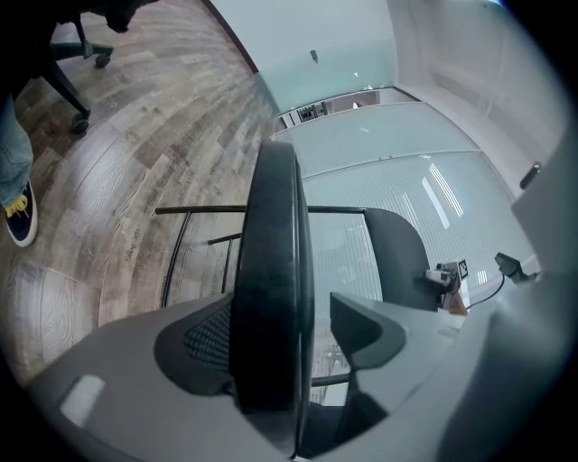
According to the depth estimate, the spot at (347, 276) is 67.2 centimeters from the camera.
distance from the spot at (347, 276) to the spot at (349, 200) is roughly 47.9 centimeters
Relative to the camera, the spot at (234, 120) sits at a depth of 91.9 centimeters.
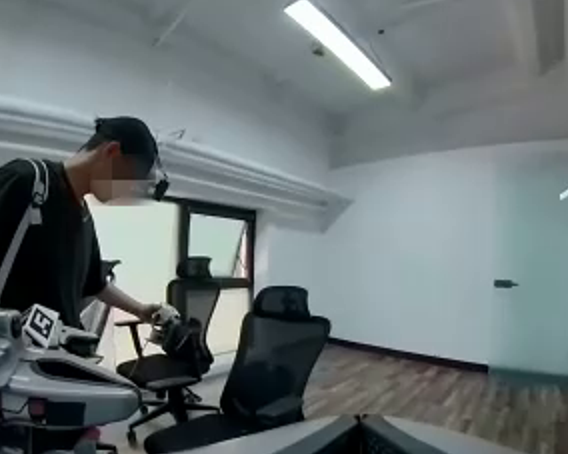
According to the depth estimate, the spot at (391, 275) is 293.2 centimeters from the camera.
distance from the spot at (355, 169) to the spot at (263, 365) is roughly 266.5 centimeters
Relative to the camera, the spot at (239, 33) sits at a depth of 248.8 centimeters.
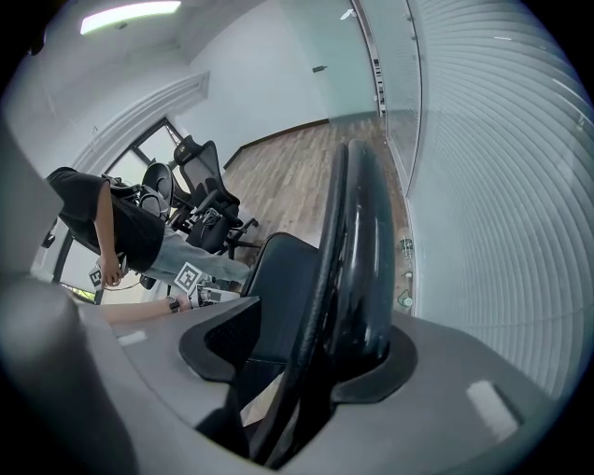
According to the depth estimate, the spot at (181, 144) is 74.6 centimeters from the camera.
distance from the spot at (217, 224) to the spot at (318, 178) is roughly 108.4 centimeters
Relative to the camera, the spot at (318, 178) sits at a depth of 141.8 centimeters.
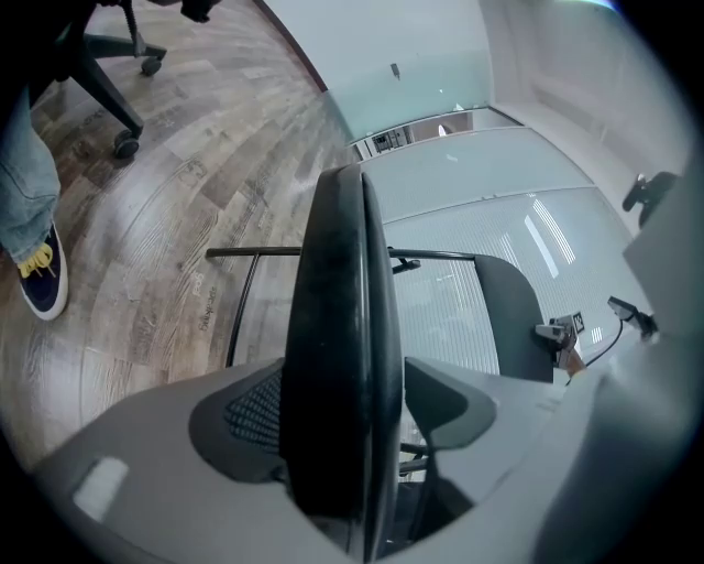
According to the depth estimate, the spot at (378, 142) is 222.0 centimeters from the camera.
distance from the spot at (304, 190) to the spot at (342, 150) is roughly 133.8 centimeters
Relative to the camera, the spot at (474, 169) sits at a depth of 93.3 centimeters.
